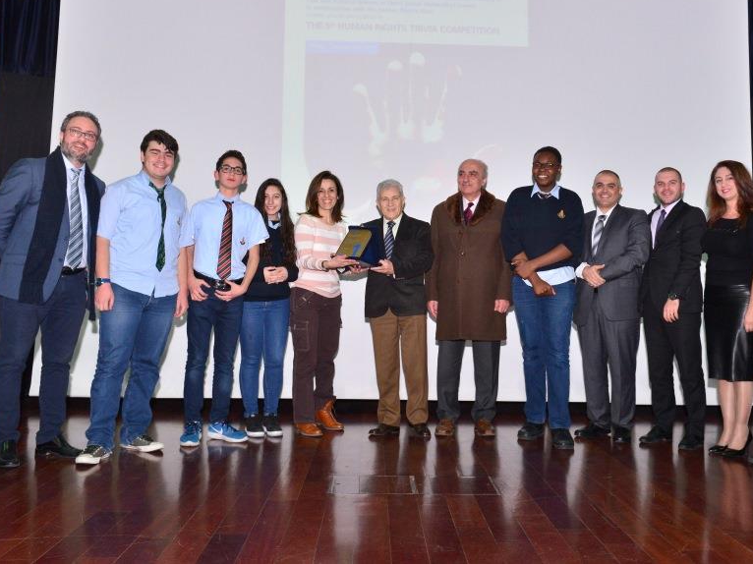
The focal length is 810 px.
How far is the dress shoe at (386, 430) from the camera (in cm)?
511.8
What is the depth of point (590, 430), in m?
5.325
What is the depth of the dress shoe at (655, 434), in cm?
502.4
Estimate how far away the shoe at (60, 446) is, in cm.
421.5
